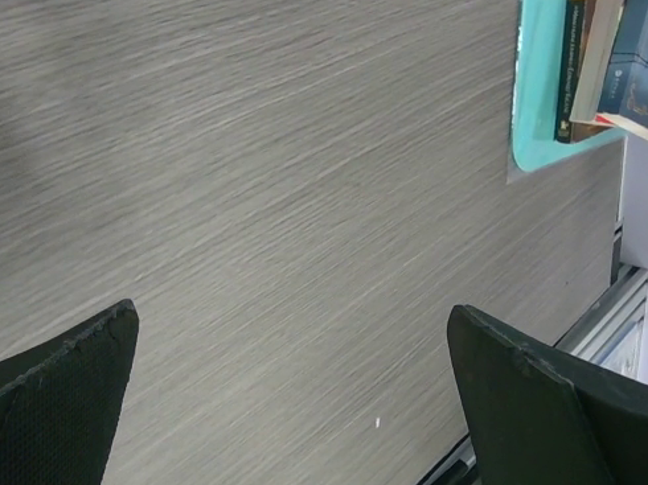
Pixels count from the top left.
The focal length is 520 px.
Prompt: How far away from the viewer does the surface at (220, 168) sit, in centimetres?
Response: ~23.0 centimetres

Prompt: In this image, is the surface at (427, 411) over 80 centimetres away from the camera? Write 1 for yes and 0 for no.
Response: 0

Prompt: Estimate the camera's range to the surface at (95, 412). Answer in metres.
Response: ~0.113 metres

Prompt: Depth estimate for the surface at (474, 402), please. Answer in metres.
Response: ~0.127 metres

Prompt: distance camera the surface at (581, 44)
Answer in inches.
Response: ~14.7 inches

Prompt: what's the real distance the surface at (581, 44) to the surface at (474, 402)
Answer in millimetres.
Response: ~339 millimetres

